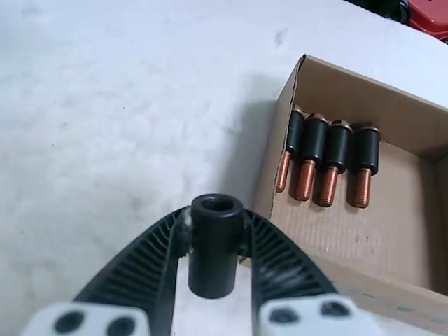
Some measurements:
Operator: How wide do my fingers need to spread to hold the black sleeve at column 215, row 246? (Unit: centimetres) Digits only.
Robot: 1.9
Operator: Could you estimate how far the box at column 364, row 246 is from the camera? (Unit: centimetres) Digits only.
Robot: 21.9
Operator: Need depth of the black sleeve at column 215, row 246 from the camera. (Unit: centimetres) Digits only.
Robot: 12.5
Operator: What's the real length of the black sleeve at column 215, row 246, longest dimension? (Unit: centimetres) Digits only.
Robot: 4.5
